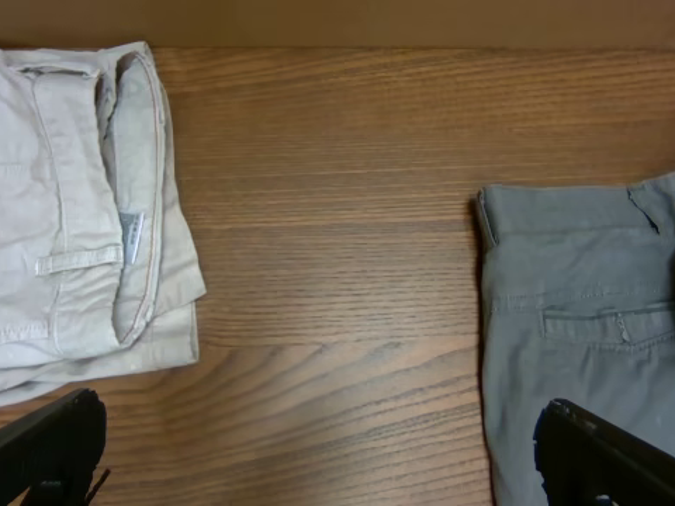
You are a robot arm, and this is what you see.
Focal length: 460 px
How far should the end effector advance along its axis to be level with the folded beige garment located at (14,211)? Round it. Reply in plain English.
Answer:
Along the gripper's pointing direction, the folded beige garment located at (14,211) lies ahead of the fingertips by 0.22 m.
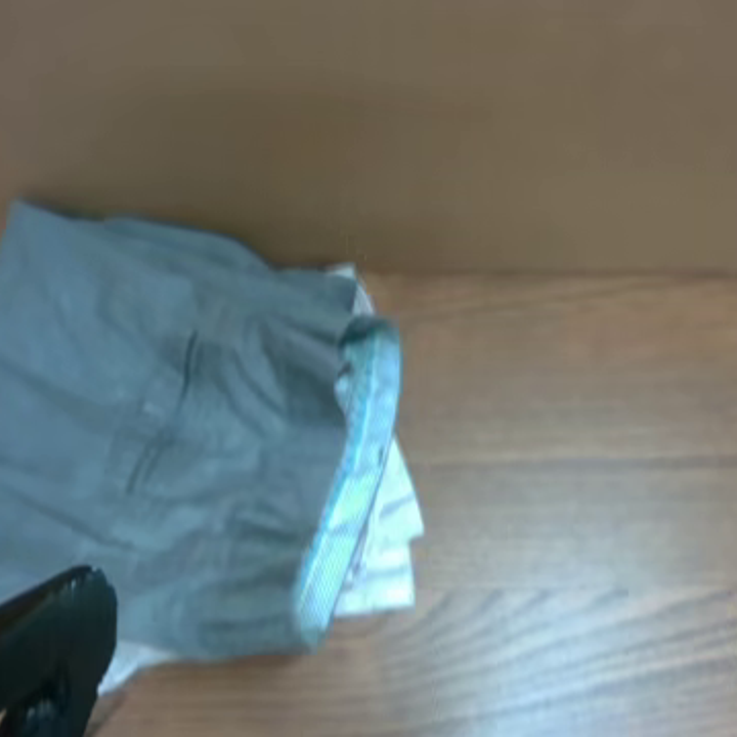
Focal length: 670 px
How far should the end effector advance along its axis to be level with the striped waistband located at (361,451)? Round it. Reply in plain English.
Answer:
Along the gripper's pointing direction, the striped waistband located at (361,451) lies ahead of the fingertips by 0.27 m.
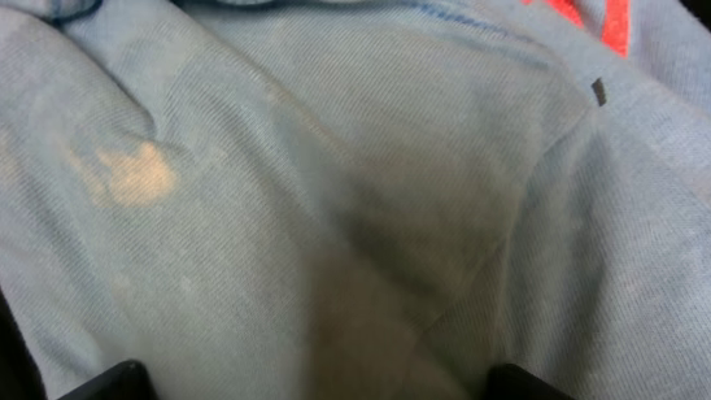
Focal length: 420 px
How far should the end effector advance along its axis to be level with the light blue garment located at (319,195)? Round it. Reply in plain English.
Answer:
Along the gripper's pointing direction, the light blue garment located at (319,195) lies ahead of the fingertips by 0.02 m.
